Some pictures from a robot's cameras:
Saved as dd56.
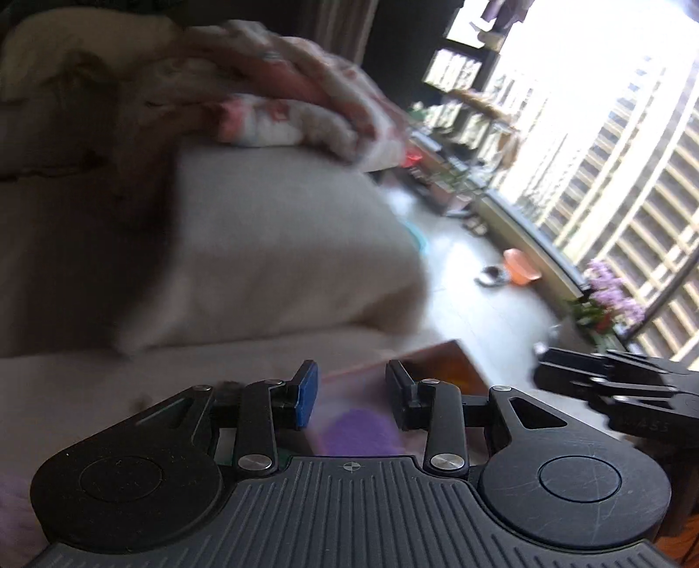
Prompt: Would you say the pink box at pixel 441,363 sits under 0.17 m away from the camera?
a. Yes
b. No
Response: b

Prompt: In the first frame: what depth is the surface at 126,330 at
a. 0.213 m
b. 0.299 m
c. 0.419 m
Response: a

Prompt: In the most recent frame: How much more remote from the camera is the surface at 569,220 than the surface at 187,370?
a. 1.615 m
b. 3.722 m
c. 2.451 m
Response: a

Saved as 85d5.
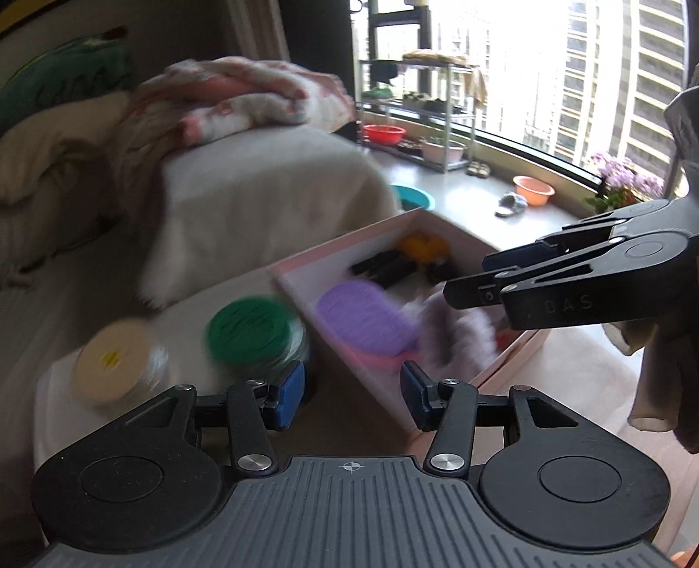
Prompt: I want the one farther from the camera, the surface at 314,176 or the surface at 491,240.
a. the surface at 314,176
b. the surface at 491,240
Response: b

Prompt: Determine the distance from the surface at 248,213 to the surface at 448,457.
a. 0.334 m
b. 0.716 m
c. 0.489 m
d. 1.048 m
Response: a

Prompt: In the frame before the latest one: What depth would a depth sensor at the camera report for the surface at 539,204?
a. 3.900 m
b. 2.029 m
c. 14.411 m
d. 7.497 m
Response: b

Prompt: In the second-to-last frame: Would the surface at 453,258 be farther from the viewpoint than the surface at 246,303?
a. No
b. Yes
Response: b

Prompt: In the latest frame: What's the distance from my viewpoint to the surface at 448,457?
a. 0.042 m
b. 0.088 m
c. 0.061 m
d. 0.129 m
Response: c

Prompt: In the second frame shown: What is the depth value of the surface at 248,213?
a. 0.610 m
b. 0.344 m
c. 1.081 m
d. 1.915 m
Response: b

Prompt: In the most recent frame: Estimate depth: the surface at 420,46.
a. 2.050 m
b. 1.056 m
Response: a

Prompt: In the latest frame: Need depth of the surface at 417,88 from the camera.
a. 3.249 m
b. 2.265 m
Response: b

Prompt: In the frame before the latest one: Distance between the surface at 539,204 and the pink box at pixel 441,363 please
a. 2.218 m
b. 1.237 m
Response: a

